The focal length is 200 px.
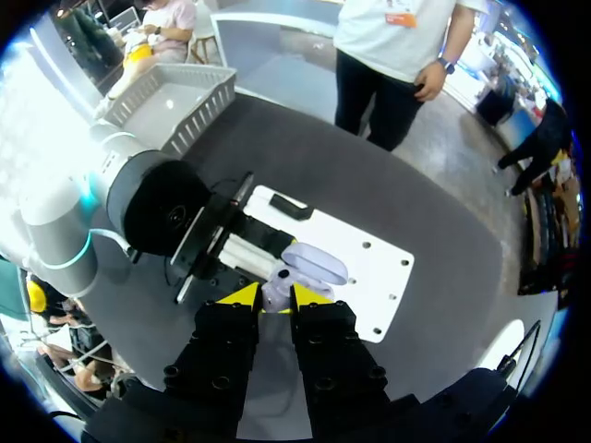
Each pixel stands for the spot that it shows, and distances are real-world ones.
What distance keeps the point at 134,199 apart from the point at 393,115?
28.81 inches

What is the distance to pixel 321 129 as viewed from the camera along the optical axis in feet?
1.134

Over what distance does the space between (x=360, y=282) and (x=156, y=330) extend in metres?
0.360

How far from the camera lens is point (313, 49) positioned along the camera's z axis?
1461 mm

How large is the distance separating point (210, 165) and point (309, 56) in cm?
184.1

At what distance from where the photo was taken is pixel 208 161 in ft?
1.083

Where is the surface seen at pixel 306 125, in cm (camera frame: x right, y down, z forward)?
(4.1, -17.6, 34.9)

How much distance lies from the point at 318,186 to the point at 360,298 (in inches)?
7.47

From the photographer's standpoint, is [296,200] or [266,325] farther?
[296,200]

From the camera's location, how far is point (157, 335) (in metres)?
0.247

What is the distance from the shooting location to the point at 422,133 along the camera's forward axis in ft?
3.777

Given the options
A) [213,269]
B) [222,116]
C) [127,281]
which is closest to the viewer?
[213,269]

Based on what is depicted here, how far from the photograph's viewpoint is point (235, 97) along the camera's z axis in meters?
0.375

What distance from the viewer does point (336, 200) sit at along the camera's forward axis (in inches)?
12.09

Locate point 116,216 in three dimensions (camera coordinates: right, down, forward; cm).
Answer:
(-10.0, 0.0, 8.5)

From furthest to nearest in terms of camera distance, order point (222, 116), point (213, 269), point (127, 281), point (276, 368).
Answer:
point (222, 116), point (127, 281), point (276, 368), point (213, 269)

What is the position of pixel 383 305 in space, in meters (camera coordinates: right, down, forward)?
(0.155, 0.141, 0.255)

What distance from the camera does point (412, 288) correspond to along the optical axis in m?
0.264

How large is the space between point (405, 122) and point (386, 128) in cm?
8.6

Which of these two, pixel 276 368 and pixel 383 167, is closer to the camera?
pixel 276 368

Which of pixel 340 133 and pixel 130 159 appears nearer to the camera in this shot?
pixel 130 159

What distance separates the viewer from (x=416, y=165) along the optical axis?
1.075 metres

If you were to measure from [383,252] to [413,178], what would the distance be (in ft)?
0.543
